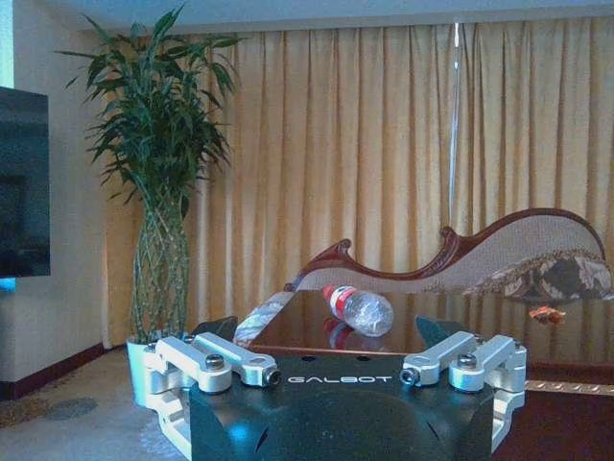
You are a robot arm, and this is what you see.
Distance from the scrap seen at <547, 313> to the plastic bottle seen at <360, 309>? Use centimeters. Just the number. 39.4
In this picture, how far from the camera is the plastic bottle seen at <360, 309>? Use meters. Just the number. 0.576
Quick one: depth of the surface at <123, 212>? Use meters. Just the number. 2.792
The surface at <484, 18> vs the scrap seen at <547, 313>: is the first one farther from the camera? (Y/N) Y
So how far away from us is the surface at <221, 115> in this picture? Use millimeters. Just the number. 2694
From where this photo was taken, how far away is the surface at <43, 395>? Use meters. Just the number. 2.108
